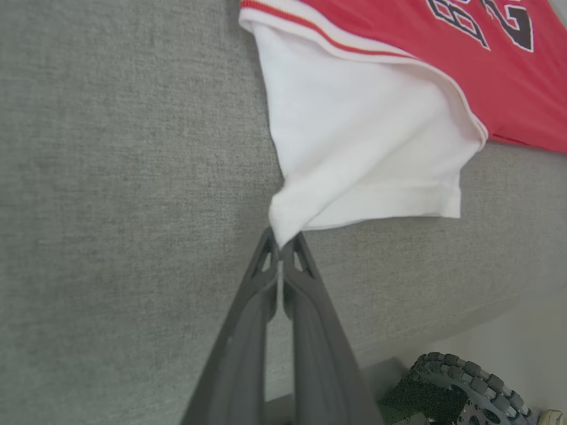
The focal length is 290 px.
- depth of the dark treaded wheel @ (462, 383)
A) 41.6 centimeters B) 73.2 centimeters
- A) 41.6 centimeters
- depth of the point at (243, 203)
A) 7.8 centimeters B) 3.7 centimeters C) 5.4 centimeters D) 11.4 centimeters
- D) 11.4 centimeters
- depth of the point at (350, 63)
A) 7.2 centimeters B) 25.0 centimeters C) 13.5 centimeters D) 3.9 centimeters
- C) 13.5 centimeters
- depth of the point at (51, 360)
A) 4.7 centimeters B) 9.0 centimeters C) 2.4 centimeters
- B) 9.0 centimeters
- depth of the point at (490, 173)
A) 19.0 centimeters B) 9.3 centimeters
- A) 19.0 centimeters
